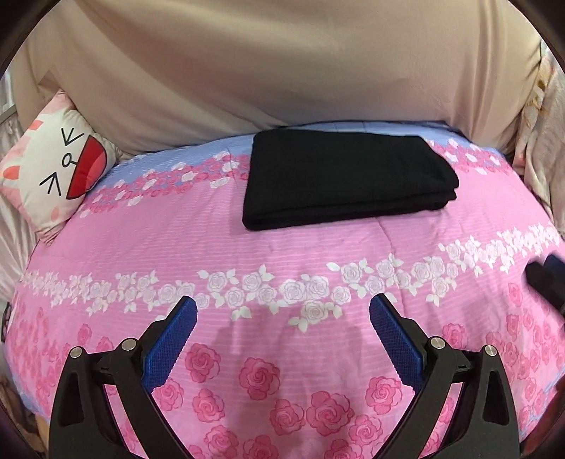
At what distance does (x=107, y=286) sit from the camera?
0.229 m

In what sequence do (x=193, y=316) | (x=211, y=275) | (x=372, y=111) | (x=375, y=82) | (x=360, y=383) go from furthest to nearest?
(x=372, y=111)
(x=375, y=82)
(x=211, y=275)
(x=360, y=383)
(x=193, y=316)

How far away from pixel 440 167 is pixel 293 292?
0.265m

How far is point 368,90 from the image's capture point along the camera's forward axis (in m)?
0.344

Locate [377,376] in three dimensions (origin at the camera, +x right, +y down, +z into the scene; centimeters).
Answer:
(7.9, 11.9, 14.4)

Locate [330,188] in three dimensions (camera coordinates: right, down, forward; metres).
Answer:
(0.055, -0.056, 0.248)

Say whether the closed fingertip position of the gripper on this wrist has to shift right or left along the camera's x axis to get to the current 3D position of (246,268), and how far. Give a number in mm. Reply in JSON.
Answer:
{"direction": "left", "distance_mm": 40}

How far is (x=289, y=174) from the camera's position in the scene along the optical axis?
276 mm

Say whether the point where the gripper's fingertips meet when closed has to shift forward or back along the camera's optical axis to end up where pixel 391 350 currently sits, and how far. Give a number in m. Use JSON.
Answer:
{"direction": "back", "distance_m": 0.048}

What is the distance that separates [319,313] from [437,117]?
21.83 inches

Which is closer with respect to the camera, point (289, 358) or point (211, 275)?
point (289, 358)

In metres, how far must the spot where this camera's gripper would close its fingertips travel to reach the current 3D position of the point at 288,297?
0.081

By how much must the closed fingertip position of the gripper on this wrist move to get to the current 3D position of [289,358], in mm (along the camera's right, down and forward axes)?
(5, 70, 36)

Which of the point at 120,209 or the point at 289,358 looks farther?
the point at 120,209

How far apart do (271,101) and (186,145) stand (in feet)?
0.852

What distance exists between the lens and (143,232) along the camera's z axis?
0.297 m

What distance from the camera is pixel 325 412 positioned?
5.18 inches

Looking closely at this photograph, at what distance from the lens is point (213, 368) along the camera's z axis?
6.42 inches

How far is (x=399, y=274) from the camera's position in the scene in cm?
20.8

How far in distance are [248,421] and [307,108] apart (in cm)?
51.1

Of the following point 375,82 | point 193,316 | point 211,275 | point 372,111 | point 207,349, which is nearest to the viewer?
point 193,316

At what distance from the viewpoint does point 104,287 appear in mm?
229

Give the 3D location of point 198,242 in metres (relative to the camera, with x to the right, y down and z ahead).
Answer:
(-0.110, 0.008, 0.268)

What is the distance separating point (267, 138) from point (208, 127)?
20.1 centimetres

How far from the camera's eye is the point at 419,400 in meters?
0.041

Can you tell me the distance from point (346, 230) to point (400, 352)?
7.53 inches

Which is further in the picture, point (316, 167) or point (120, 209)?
point (120, 209)
